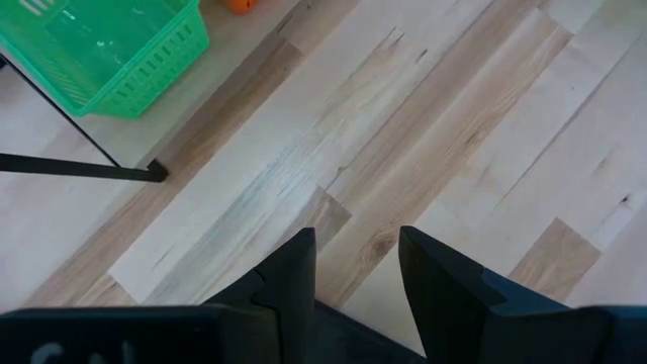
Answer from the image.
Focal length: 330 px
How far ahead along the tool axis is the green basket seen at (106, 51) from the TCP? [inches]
8.1in forward.
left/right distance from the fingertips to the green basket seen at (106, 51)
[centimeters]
Roughly 20.2cm to the left for the green basket seen at (106, 51).
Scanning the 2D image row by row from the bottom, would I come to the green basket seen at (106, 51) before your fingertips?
No.
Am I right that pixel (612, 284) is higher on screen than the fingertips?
No.
